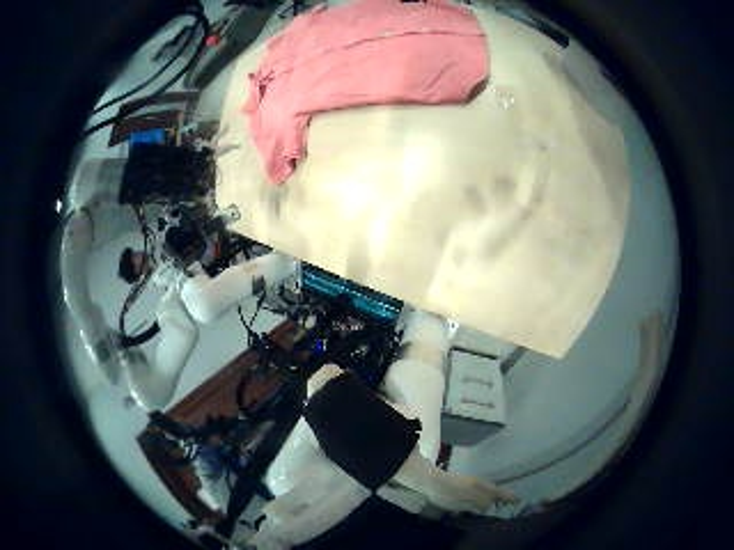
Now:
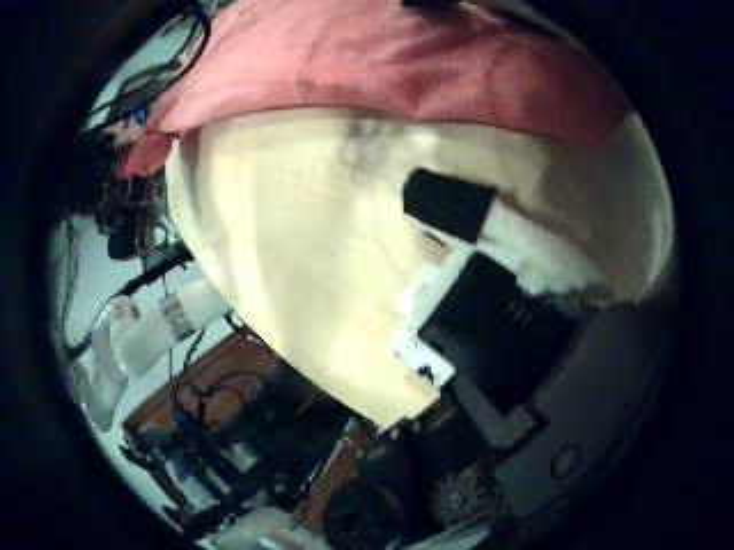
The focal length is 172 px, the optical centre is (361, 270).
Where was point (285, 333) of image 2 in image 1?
[356, 248]
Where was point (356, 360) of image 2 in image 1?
[394, 240]
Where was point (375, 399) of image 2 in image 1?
[405, 269]
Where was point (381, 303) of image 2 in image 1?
[401, 206]
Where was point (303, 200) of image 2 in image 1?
[374, 181]
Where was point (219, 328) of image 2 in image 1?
[242, 339]
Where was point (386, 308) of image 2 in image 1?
[402, 207]
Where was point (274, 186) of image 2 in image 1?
[361, 178]
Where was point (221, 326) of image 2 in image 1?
[244, 337]
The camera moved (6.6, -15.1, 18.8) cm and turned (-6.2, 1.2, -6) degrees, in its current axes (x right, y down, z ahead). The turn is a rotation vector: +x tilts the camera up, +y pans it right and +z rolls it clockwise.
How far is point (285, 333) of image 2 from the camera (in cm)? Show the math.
In image 1: (356, 248)
Lens distortion: small
Corrected for the turn = (356, 248) rotated by (6.2, -1.2, 6) degrees = (356, 228)
Disparity in y = 228 − 333 = -105 px
Pixels from centre = 228 − 270 = -42 px
Depth = (focal length × move down − pixels from centre × move ahead) / disparity = (172 × (-15.1) − (-42) × 18.8) / (-105) = (-2597.2 − (-789.6)) / (-105) = -1807.6 / (-105) = 17.2 cm
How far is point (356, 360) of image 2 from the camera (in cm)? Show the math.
In image 1: (394, 240)
Lens distortion: small
Corrected for the turn = (394, 240) rotated by (6.2, -1.2, 6) degrees = (395, 224)
Disparity in y = 224 − 360 = -136 px
Pixels from centre = 224 − 270 = -46 px
Depth = (focal length × move down − pixels from centre × move ahead) / disparity = (172 × (-15.1) − (-46) × 18.8) / (-136) = (-2597.2 − (-864.8)) / (-136) = -1732.4 / (-136) = 12.7 cm
